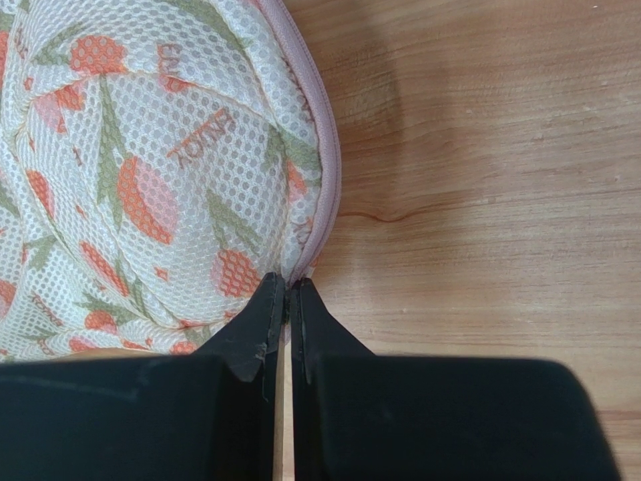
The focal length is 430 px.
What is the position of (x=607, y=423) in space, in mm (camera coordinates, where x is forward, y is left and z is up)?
(168, -107, -69)

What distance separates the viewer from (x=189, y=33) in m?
0.132

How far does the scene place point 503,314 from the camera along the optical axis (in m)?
0.168

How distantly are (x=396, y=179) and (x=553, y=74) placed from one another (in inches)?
2.38

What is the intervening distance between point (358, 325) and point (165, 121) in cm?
11.2

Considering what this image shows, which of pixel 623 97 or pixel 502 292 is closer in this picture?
pixel 623 97

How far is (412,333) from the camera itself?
0.181m

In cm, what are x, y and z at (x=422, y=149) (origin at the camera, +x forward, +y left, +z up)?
(16.2, -3.8, 3.4)

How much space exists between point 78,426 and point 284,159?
0.368 ft

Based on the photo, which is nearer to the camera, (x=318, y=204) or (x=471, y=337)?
(x=318, y=204)

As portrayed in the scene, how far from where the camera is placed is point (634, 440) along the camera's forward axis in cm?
16.6

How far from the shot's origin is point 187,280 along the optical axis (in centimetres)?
15.0

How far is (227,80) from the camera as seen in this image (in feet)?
0.431

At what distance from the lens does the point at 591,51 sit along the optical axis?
140 millimetres

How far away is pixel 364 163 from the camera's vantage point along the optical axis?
0.169 meters

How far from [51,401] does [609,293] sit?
17.4cm
